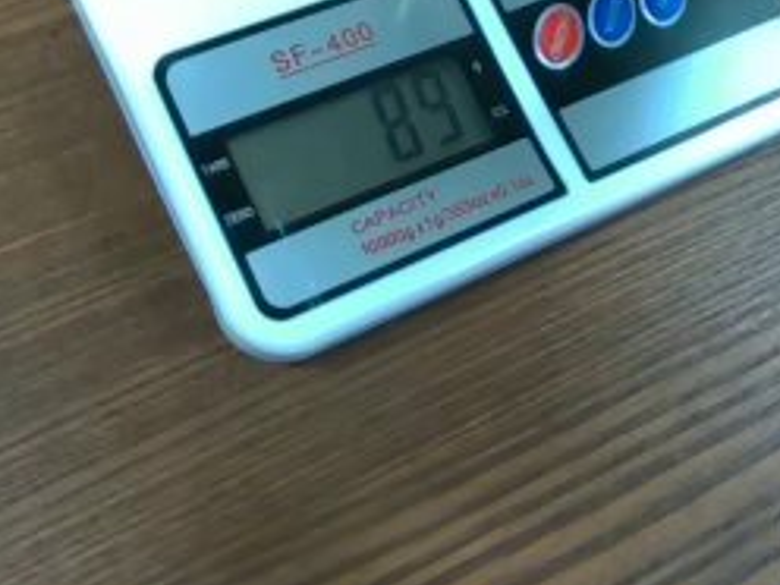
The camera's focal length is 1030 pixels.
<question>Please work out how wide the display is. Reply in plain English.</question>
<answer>1.9 centimetres or so.</answer>
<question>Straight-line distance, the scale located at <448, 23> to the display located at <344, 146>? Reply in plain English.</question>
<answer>About 3.6 centimetres apart.</answer>
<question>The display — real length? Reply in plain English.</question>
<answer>Estimated 5.1 centimetres.</answer>
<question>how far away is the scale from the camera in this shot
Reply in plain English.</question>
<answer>Roughly 21.4 centimetres.</answer>
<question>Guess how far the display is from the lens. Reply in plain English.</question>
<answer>Roughly 20.1 centimetres.</answer>
